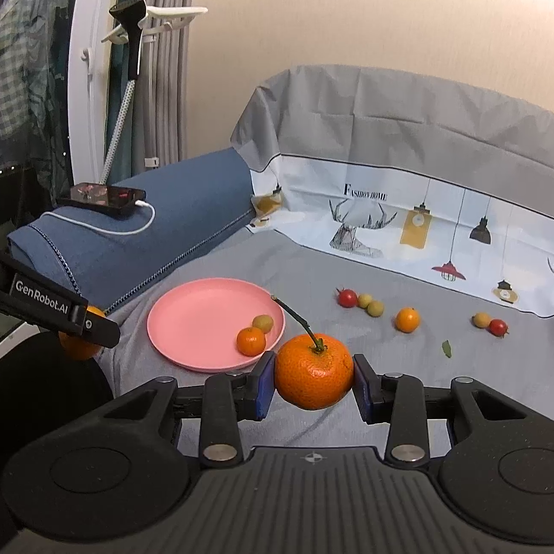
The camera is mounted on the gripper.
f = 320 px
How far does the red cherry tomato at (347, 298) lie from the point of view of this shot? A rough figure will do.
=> approximately 53 centimetres
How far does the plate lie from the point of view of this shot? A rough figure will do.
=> approximately 44 centimetres
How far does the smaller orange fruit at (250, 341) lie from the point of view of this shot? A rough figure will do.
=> approximately 40 centimetres
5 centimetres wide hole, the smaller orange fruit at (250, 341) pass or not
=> yes
